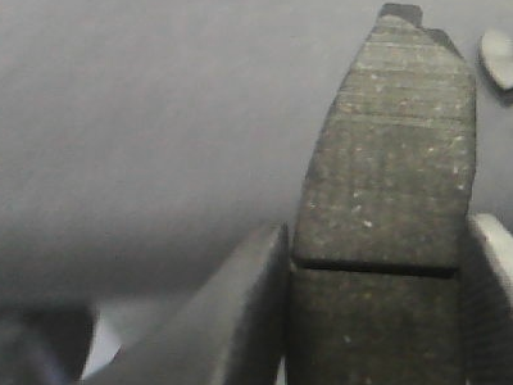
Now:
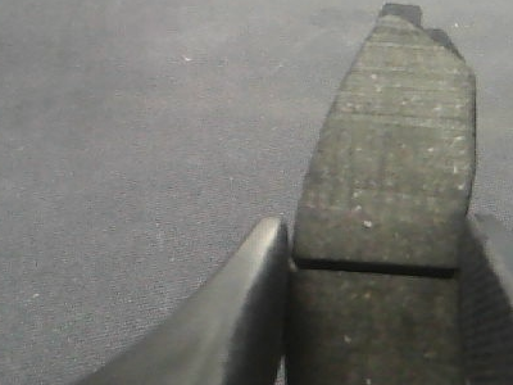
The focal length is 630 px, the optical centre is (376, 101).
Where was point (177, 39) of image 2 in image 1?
out of view
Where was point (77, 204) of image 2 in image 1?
[267, 20]
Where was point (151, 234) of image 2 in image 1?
[314, 40]
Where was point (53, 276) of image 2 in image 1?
[254, 51]
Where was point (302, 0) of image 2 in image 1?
out of view
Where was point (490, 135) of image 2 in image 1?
out of view
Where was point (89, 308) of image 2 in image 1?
[276, 68]
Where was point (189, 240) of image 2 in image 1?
[337, 46]
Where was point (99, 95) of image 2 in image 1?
out of view
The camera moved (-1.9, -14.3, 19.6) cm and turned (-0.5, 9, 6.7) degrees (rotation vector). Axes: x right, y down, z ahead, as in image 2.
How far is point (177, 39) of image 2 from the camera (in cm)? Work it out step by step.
Match in image 1: out of view, so can't triangulate
Estimated depth ≈ 62.6 cm
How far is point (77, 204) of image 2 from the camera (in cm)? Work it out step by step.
Match in image 1: (267, 20)
Lens distortion: small
Without the rotation = (267, 20) rotated by (0.5, -9, -6.7) degrees = (152, 31)
Disparity in y = 31 − 204 = -173 px
Pixels from centre = 31 − 101 = -70 px
Depth = (focal length × move down − pixels from centre × move ahead) ÷ disparity = (630 × (-14.3) − (-70) × 19.6) ÷ (-173) = (-9009 − (-1372)) ÷ (-173) = -7637 ÷ (-173) = 44.1 cm
